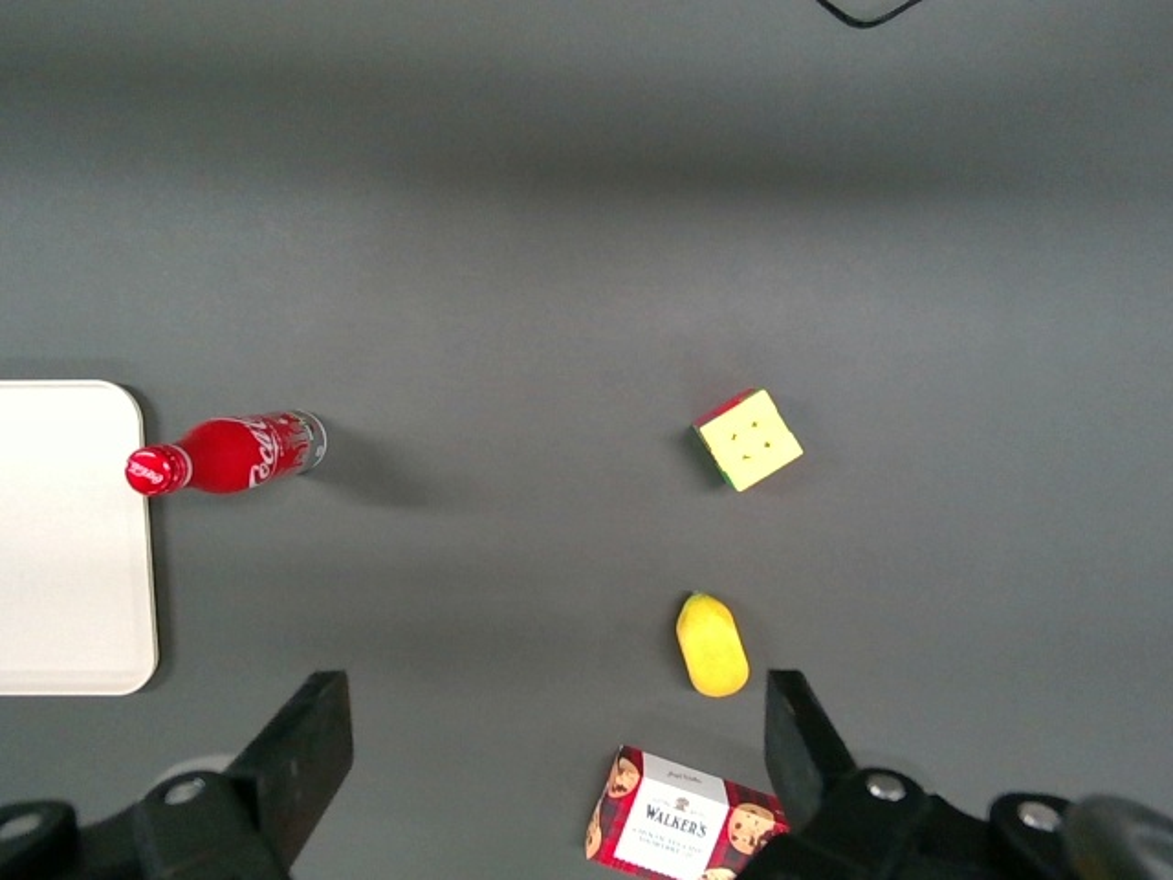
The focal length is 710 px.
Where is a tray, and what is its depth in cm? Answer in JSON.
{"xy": [72, 536], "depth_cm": 59.3}
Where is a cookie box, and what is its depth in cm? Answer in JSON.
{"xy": [693, 825], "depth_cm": 56.6}
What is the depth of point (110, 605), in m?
0.60
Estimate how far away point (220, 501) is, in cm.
59.3
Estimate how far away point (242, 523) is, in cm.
59.5
